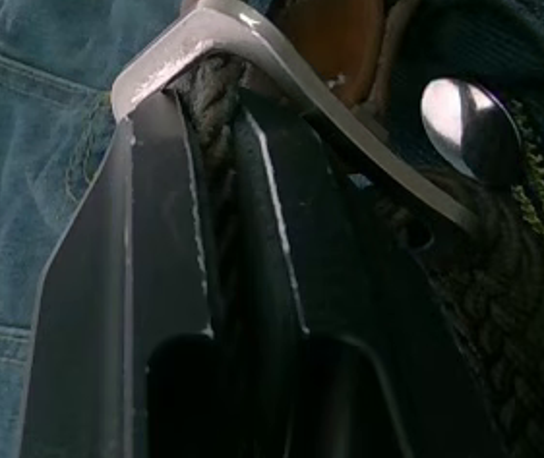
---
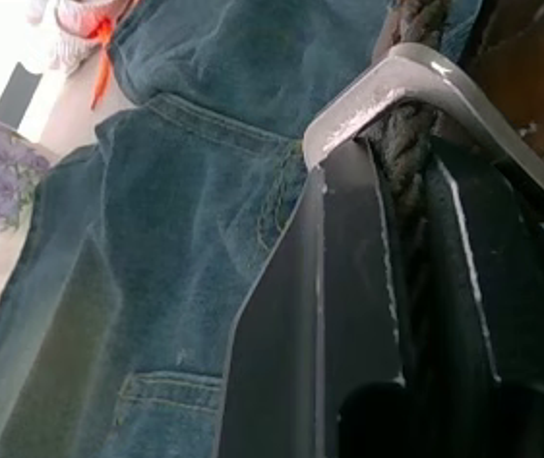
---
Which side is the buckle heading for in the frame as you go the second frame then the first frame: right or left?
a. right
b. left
b.

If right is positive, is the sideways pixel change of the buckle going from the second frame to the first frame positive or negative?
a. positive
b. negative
b.

